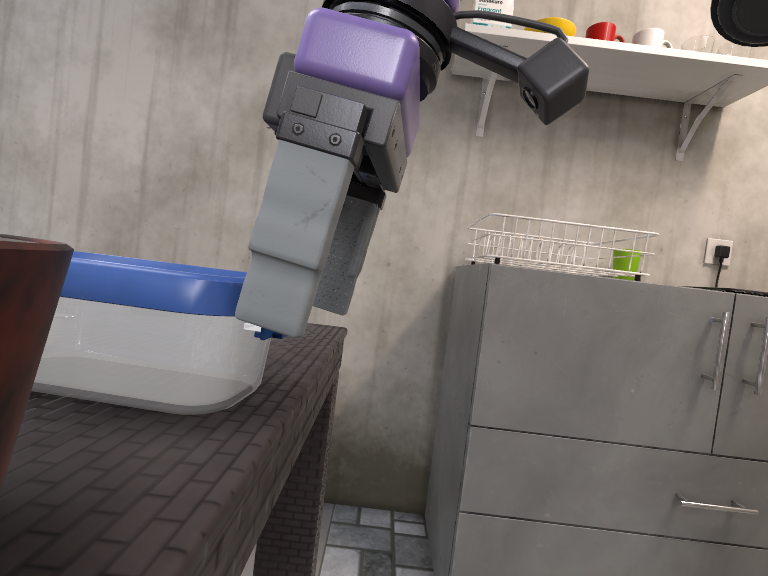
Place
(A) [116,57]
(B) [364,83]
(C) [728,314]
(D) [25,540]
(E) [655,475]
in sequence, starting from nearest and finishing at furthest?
(D) [25,540], (B) [364,83], (C) [728,314], (E) [655,475], (A) [116,57]

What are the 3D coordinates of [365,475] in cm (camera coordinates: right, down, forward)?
(-6.3, 63.5, 139.7)

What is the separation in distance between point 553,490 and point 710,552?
38.7cm

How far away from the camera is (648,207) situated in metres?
1.361

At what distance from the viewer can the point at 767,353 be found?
88.0 centimetres

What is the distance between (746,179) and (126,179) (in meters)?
2.044

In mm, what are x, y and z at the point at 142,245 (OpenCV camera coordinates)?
(-803, -141, 1372)

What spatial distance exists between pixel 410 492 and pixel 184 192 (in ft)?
4.127

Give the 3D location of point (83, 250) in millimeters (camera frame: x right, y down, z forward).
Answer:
(-1000, -125, 1373)

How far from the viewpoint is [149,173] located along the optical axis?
136.3cm

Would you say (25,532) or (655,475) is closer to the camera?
(25,532)

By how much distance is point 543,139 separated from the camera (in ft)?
4.445

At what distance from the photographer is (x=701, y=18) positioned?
1.339 m

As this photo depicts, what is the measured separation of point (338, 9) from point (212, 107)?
136.4 cm

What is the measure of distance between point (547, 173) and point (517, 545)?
42.39 inches

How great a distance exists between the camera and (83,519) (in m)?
0.115

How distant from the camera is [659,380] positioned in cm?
92.7

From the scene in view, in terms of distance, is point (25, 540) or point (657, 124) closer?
point (25, 540)

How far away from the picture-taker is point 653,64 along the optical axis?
3.784 feet

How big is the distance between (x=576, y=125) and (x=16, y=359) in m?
1.556

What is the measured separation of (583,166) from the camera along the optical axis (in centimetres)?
135.7

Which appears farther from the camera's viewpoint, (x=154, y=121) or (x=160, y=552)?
(x=154, y=121)

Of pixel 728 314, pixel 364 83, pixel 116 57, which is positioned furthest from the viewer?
pixel 116 57
